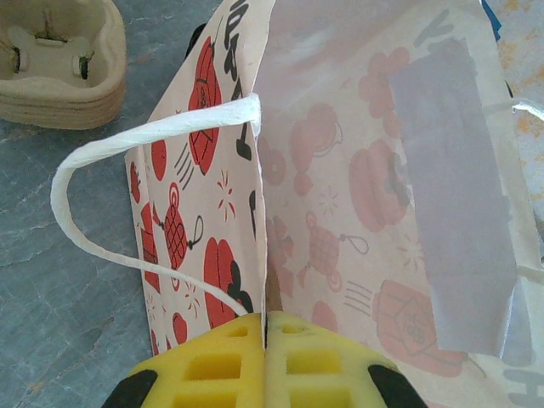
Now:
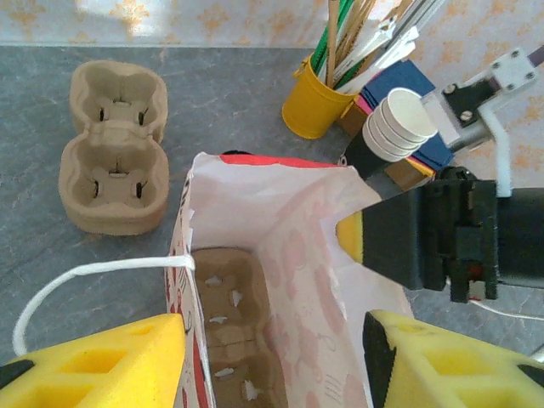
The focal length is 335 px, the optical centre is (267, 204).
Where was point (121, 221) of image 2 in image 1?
[58, 105]
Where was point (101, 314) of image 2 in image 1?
[44, 234]
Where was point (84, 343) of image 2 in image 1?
on the gripper
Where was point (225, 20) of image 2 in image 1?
out of view
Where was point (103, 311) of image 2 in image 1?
[46, 230]
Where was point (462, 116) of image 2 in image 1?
moved
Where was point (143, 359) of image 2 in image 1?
on the gripper
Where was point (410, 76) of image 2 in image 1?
out of view
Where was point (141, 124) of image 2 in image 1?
out of view
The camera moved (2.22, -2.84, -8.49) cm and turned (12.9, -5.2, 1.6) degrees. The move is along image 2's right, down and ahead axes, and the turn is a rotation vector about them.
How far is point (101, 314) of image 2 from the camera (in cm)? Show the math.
In image 1: (44, 234)
Lens distortion: small
Corrected for the turn = (44, 234) rotated by (-12.9, 5.2, -1.6) degrees = (78, 315)
Shift in x = 78 - 101 = -23 px
Pixels from centre = 78 - 267 = -189 px
Depth = (focal length · move right - pixels from centre · move ahead) / shift = (335 · 2.22 - (-189) · (-8.49)) / (-23) = (743.7 - 1604.61) / (-23) = -860.91 / (-23) = 37.4 cm
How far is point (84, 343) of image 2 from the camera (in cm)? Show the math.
In image 1: it moves with the camera, so can't triangulate
Depth by eye ≈ 7.2 cm
